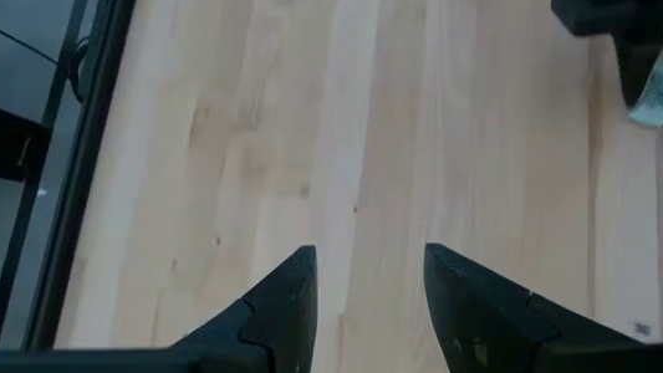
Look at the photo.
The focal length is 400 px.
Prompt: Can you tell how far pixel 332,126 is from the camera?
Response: 0.386 metres

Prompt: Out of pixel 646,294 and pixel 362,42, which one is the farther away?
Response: pixel 362,42

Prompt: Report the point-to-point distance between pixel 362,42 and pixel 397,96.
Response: 0.069 metres

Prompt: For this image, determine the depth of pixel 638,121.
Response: 0.321 metres

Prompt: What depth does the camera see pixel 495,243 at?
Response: 0.329 metres

